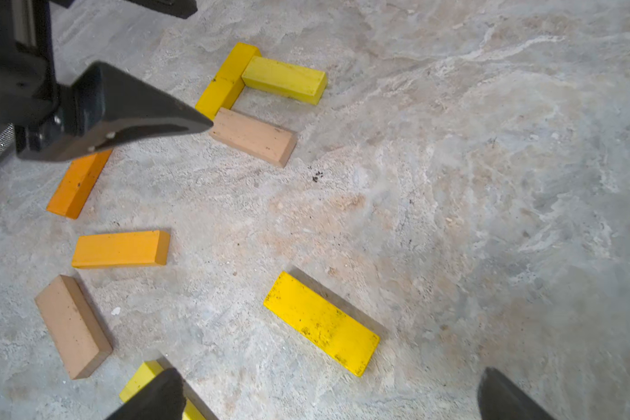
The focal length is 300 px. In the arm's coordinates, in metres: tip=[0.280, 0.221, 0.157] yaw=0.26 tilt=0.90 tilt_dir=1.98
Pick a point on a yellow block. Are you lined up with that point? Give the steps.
Yellow block: pixel (336, 334)
Where the gripper would land if lowered straight down: (360, 367)
Error right in the picture: about -0.017 m
Error up in the picture: about 0.021 m
Picture right, in the arm's axes = (cos(yaw), sin(yaw)) = (cos(0.26), sin(0.26)) = (0.966, 0.257)
Picture up, in the arm's axes = (-sin(yaw), cos(yaw)) = (-0.257, 0.966)
Move = error right * picture right + error up * picture up = -0.017 * (0.966, 0.257) + 0.021 * (-0.257, 0.966) = (-0.022, 0.016) m
Goal = tip + move = (0.280, 0.221) + (-0.022, 0.016) = (0.258, 0.237) m
Length of the move = sqrt((-0.022)^2 + 0.016^2) = 0.027 m
Lined up (within 0.02 m)? 0.027 >= 0.02, so no
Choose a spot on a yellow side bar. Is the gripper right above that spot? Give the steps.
Yellow side bar: pixel (124, 247)
Where the gripper would land if lowered straight down: (360, 367)
Error right in the picture: about -0.221 m
Error up in the picture: about 0.093 m
Picture right, in the arm's axes = (cos(yaw), sin(yaw)) = (cos(0.26), sin(0.26)) = (0.966, 0.257)
Picture up, in the arm's axes = (-sin(yaw), cos(yaw)) = (-0.257, 0.966)
Move = error right * picture right + error up * picture up = -0.221 * (0.966, 0.257) + 0.093 * (-0.257, 0.966) = (-0.237, 0.033) m
Goal = tip + move = (0.280, 0.221) + (-0.237, 0.033) = (0.043, 0.254) m
Length of the move = sqrt((-0.237)^2 + 0.033^2) = 0.239 m
Lined up (within 0.02 m)? 0.239 >= 0.02, so no
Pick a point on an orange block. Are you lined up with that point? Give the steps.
Orange block: pixel (67, 201)
Where the gripper would land if lowered straight down: (360, 367)
Error right in the picture: about -0.305 m
Error up in the picture: about 0.144 m
Picture right, in the arm's axes = (cos(yaw), sin(yaw)) = (cos(0.26), sin(0.26)) = (0.966, 0.257)
Picture up, in the arm's axes = (-sin(yaw), cos(yaw)) = (-0.257, 0.966)
Move = error right * picture right + error up * picture up = -0.305 * (0.966, 0.257) + 0.144 * (-0.257, 0.966) = (-0.332, 0.061) m
Goal = tip + move = (0.280, 0.221) + (-0.332, 0.061) = (-0.052, 0.282) m
Length of the move = sqrt((-0.332)^2 + 0.061^2) = 0.338 m
Lined up (within 0.02 m)? 0.338 >= 0.02, so no
